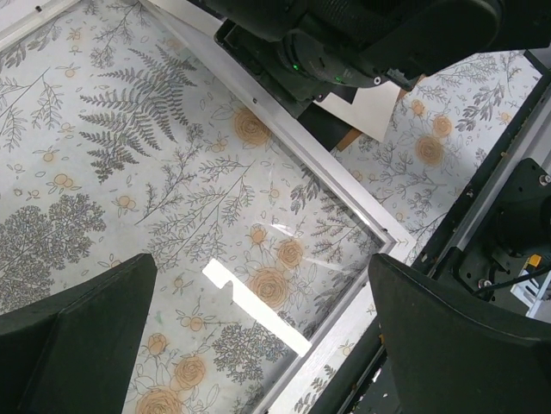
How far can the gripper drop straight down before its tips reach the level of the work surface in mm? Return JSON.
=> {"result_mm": 222}
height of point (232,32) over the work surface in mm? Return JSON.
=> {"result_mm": 118}
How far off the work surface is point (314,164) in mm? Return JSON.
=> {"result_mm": 19}
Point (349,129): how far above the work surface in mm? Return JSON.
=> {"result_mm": 0}
